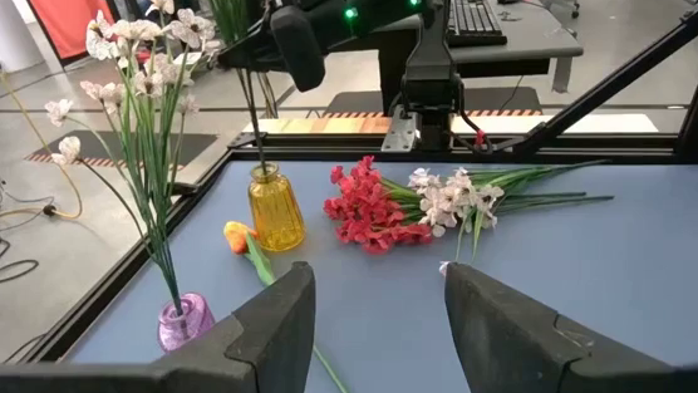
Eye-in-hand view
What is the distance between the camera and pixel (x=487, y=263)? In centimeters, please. I'd estimate 46.9 cm.
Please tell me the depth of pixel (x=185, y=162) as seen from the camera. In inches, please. Roughly 108.3 in from the viewpoint.
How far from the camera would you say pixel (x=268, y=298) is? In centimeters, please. It's about 8.1 cm away.
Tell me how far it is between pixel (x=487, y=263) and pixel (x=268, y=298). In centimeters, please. Somewhere around 43.0 cm.
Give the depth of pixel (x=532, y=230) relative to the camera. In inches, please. It's 19.8 in away.
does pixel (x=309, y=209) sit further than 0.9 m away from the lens no
